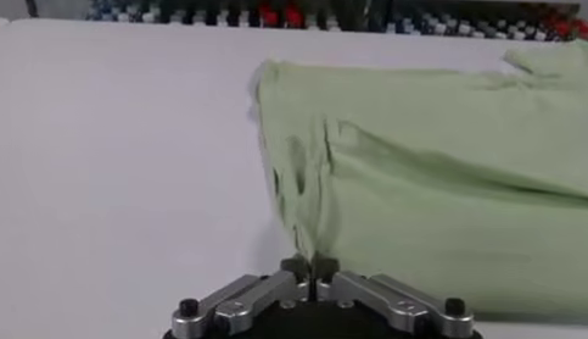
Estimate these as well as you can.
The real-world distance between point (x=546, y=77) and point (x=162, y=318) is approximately 51.1 centimeters.
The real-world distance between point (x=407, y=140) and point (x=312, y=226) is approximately 13.9 centimeters.
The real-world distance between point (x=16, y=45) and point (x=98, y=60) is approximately 11.3 centimeters.
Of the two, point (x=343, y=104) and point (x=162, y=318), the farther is point (x=343, y=104).
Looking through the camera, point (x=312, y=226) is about 27.7 centimeters away.
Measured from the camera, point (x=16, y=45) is 47.2 centimeters away.
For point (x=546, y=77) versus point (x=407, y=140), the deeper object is point (x=546, y=77).
